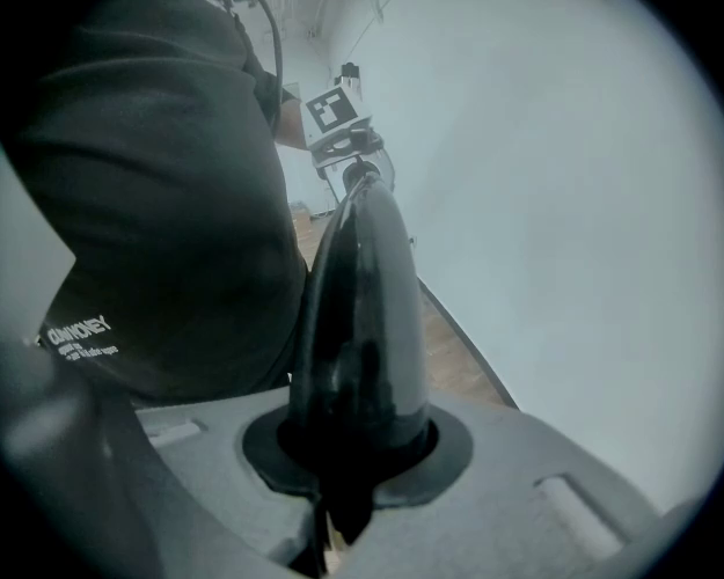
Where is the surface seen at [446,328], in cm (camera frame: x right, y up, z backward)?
(58.9, -27.2, -113.6)

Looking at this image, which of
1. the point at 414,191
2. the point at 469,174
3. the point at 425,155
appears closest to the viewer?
the point at 469,174

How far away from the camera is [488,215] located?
0.645 metres

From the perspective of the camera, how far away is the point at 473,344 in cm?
95.2

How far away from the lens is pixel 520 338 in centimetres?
62.6

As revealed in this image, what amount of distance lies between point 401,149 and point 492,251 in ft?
3.242

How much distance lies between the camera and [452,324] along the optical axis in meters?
1.129

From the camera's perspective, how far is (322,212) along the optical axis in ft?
9.902

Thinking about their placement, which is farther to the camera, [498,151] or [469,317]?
[469,317]

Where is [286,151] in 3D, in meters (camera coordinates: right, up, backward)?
(-1.215, 2.223, -2.243)

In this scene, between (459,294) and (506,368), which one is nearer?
(506,368)

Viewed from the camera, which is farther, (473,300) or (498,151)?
(473,300)

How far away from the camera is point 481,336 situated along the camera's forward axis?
903 millimetres

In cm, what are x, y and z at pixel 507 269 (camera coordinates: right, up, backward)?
(63.6, 8.7, -62.8)

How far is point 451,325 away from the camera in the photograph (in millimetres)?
1137

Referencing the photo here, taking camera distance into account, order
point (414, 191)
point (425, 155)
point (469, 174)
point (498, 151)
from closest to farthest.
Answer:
1. point (498, 151)
2. point (469, 174)
3. point (425, 155)
4. point (414, 191)

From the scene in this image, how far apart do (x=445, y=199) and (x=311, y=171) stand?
8.444 feet

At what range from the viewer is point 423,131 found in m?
0.787

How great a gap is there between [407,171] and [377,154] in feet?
3.794

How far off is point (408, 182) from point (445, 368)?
51.02 inches

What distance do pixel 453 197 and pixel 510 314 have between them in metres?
0.658

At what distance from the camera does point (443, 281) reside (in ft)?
3.779

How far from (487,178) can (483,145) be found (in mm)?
144
